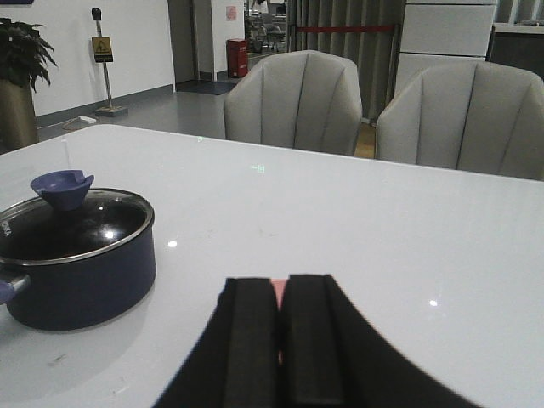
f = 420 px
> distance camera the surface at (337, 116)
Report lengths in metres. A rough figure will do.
1.34 metres.
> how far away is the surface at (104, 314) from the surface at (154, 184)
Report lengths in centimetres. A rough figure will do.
39 centimetres.
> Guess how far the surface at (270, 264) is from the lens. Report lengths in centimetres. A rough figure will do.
55 centimetres.
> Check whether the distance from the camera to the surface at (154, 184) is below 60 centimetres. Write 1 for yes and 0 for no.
0
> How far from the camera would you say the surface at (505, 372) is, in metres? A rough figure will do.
0.39 metres.
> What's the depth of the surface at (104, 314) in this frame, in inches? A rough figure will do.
17 inches.
